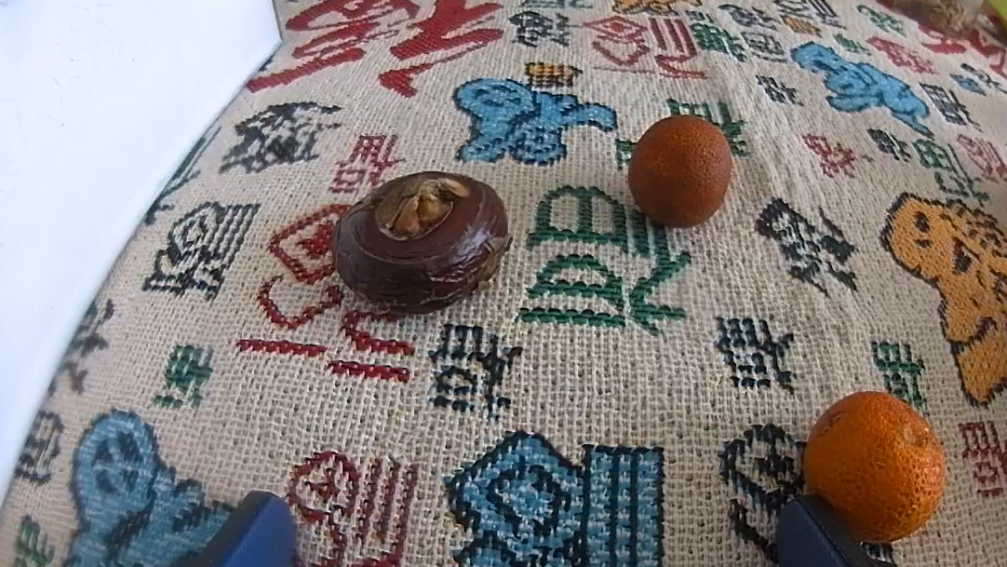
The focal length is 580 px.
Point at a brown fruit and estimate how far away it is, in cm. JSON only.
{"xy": [421, 242], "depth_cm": 13.0}
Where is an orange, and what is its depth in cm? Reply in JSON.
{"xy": [874, 467], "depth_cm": 9.5}
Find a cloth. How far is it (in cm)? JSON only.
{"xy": [588, 298], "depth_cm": 14.7}
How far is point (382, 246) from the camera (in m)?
0.130
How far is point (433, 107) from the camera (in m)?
0.200
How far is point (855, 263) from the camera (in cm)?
15.7
